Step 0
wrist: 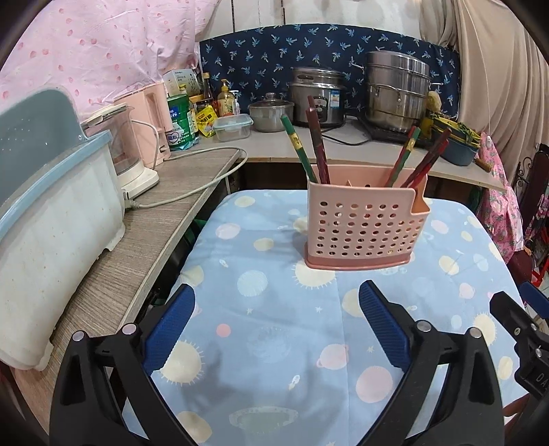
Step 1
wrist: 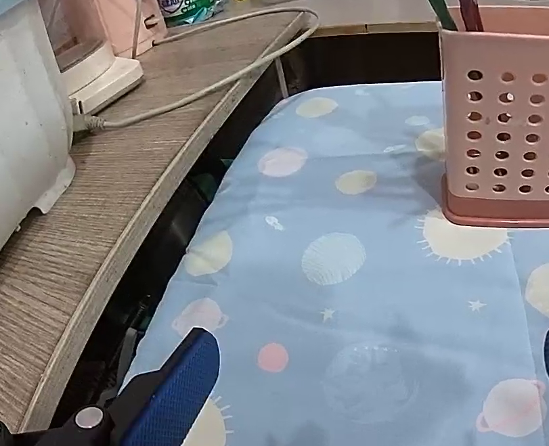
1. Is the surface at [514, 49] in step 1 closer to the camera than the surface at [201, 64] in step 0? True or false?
true
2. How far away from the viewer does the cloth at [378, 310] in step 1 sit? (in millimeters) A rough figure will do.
252mm
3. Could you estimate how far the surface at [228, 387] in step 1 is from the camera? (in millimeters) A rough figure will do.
245mm
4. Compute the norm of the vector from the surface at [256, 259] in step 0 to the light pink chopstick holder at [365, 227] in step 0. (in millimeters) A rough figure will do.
179mm
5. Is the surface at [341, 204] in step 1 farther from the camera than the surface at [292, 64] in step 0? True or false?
false
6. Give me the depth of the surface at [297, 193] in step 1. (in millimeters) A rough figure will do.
353mm
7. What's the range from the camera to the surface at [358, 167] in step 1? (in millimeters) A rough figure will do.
357mm
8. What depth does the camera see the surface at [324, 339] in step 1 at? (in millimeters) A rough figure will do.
249mm
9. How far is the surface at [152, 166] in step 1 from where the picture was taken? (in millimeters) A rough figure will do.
329mm
